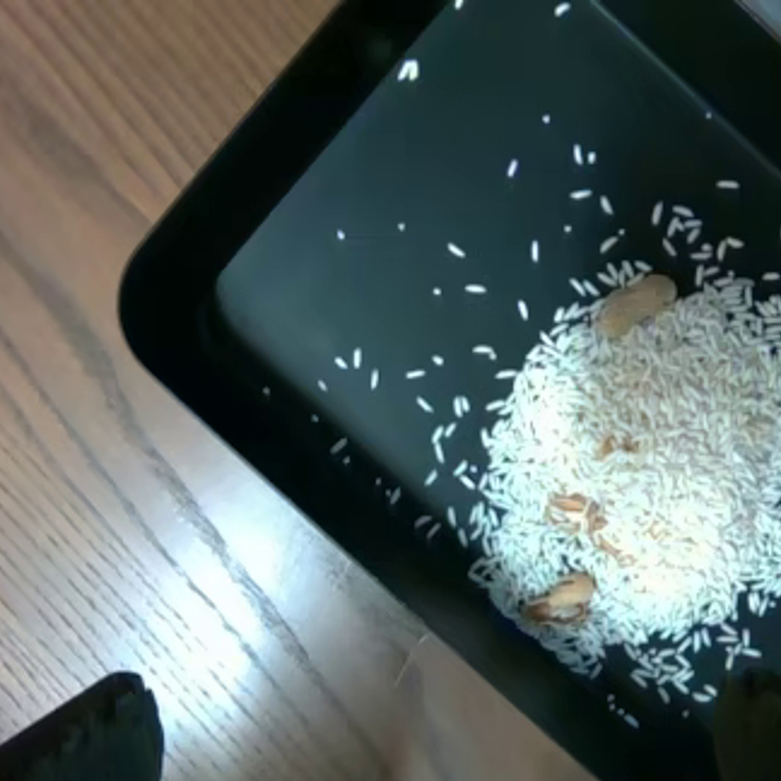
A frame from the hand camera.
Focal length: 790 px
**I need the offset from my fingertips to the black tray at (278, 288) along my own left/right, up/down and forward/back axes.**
51mm left; 0mm up; 190mm forward

